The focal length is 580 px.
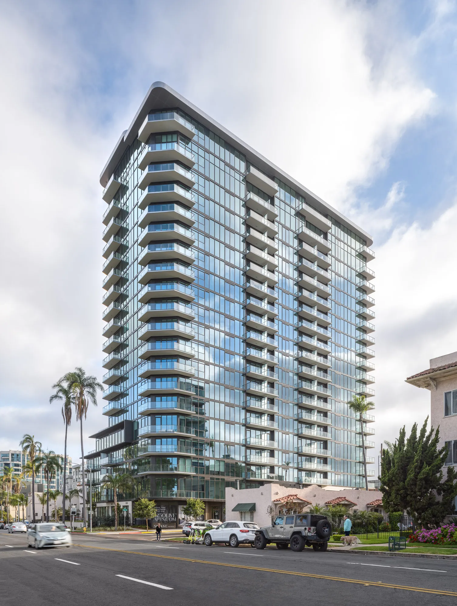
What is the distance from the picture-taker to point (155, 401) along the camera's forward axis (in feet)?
244

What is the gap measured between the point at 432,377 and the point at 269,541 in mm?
13011

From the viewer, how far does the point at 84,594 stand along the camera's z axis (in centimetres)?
1373

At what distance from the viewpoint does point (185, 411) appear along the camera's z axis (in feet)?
243

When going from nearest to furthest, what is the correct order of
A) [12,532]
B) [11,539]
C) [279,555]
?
[279,555], [11,539], [12,532]

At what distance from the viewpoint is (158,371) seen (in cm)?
7438

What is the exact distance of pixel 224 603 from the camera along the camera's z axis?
39.5ft

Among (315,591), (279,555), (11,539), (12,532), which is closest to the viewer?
(315,591)

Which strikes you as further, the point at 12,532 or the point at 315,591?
the point at 12,532

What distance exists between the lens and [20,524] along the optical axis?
74.8 meters

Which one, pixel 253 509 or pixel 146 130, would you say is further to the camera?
pixel 146 130

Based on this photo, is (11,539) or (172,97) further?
(172,97)

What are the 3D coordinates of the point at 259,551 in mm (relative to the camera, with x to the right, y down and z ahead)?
(1592, 12605, 29500)

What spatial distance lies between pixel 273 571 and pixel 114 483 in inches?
2381

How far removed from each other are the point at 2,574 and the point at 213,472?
59.5 m

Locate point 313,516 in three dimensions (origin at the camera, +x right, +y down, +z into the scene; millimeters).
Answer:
(4320, 10873, 29641)

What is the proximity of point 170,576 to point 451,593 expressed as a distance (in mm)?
7786

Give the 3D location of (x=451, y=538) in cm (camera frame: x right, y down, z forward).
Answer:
(1101, 1165, 2878)

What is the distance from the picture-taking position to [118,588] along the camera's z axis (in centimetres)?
1436

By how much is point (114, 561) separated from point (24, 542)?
24.3m

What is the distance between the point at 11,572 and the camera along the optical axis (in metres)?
19.8

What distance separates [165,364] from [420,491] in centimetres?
4762

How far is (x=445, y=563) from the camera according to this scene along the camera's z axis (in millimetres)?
21109
